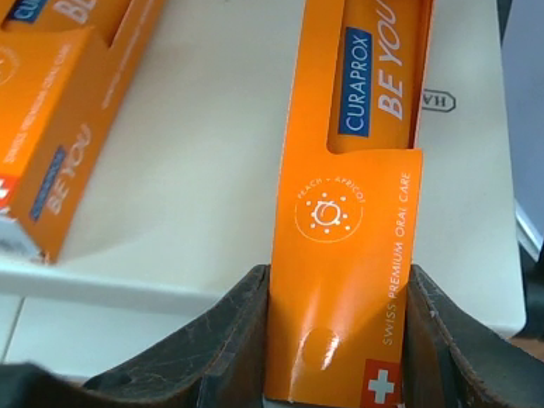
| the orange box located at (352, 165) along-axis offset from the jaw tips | 1.0 cm |
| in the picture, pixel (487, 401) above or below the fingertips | below |
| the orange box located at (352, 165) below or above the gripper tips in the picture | above |
